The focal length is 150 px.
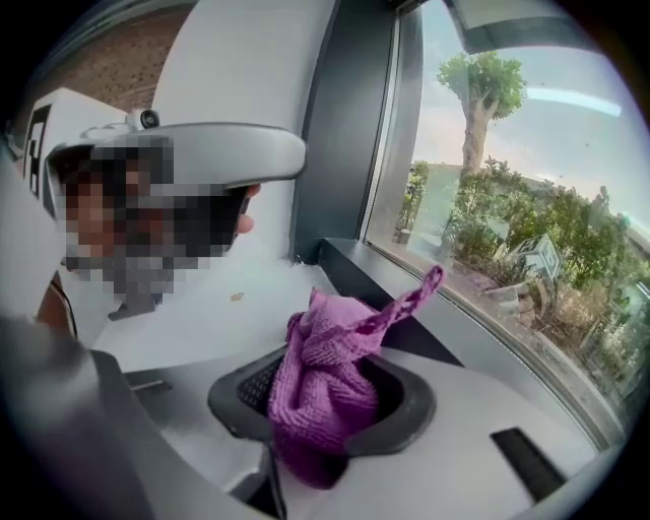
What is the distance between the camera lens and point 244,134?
48 millimetres

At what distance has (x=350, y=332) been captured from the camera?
7.5 centimetres

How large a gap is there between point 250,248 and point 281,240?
0.211ft

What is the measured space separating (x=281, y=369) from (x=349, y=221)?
0.27 meters

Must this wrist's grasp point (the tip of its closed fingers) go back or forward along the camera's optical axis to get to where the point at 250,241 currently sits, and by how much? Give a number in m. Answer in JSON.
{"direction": "forward", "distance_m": 0.173}

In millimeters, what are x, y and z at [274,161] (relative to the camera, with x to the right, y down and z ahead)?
(-23, -48, 62)

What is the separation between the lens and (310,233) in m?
0.28

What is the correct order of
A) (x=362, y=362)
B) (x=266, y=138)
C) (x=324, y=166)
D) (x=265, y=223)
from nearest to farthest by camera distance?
1. (x=266, y=138)
2. (x=362, y=362)
3. (x=324, y=166)
4. (x=265, y=223)

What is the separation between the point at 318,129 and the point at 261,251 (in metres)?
0.24

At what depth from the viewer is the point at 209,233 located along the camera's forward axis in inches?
3.72

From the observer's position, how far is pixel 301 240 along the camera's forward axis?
276mm

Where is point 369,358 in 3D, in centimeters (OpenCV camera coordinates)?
(2.4, 5.1, 7.5)

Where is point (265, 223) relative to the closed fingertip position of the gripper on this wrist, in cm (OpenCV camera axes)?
(-10.7, -13.2, 17.2)

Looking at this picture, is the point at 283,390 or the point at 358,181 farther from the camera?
the point at 358,181

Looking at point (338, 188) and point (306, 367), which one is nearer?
point (306, 367)

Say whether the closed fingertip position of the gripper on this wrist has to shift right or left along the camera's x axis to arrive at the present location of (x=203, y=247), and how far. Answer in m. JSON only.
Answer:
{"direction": "left", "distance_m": 0.084}

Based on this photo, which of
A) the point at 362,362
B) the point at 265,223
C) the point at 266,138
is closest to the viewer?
the point at 266,138

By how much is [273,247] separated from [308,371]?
261 millimetres

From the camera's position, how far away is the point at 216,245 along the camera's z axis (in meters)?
0.10

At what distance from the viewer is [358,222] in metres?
0.30

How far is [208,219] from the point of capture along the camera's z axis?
8.8cm

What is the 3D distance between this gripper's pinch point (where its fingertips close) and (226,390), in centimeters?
6.9

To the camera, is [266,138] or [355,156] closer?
[266,138]

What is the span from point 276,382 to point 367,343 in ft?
0.17

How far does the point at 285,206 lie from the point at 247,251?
114 mm

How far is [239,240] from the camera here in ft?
0.89

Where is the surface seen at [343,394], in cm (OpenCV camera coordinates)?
(0.9, 6.4, 6.2)
